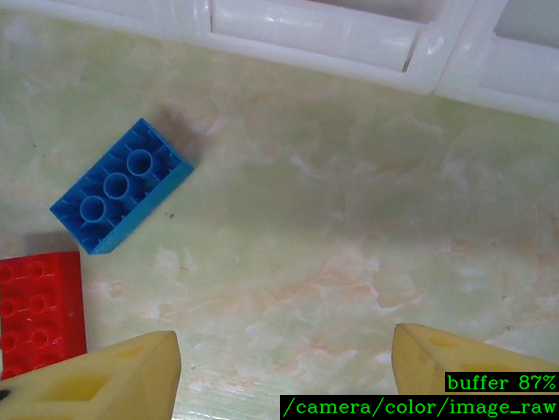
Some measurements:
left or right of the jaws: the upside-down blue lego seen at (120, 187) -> left
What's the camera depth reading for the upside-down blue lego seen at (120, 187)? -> 7.2 inches
